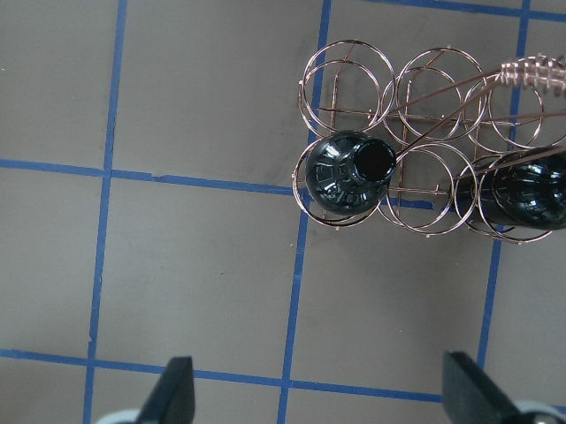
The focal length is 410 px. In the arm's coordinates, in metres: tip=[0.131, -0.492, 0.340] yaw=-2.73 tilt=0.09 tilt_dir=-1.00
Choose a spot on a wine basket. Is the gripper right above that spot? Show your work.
Wine basket: pixel (394, 98)
Spot straight below the gripper: (300, 259)
Gap right in the image: about 0.107 m
Gap up in the image: about 0.182 m
Image right, in the arm's axes = (cos(yaw), sin(yaw)) = (cos(-2.73), sin(-2.73)) = (-0.916, -0.400)
Image up, in the arm's axes = (-sin(yaw), cos(yaw)) = (0.400, -0.916)
Move = gap right * image right + gap up * image up = 0.107 * (-0.916, -0.400) + 0.182 * (0.400, -0.916) = (-0.025, -0.210) m
Target = tip + move = (0.131, -0.492) + (-0.025, -0.210) = (0.106, -0.702) m
Distance to move = sqrt((-0.025)^2 + (-0.210)^2) = 0.211 m
Lined up (within 0.02 m)? 0.211 >= 0.02, so no
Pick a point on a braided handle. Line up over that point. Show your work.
Braided handle: pixel (531, 76)
Spot straight below the gripper: (300, 259)
Gap right in the image: about 0.097 m
Gap up in the image: about 0.117 m
Image right, in the arm's axes = (cos(yaw), sin(yaw)) = (cos(-2.73), sin(-2.73)) = (-0.916, -0.400)
Image up, in the arm's axes = (-sin(yaw), cos(yaw)) = (0.400, -0.916)
Move = gap right * image right + gap up * image up = 0.097 * (-0.916, -0.400) + 0.117 * (0.400, -0.916) = (-0.042, -0.146) m
Target = tip + move = (0.131, -0.492) + (-0.042, -0.146) = (0.089, -0.638) m
Distance to move = sqrt((-0.042)^2 + (-0.146)^2) = 0.152 m
Lined up before moving (within 0.02 m)? 0.152 >= 0.02, so no
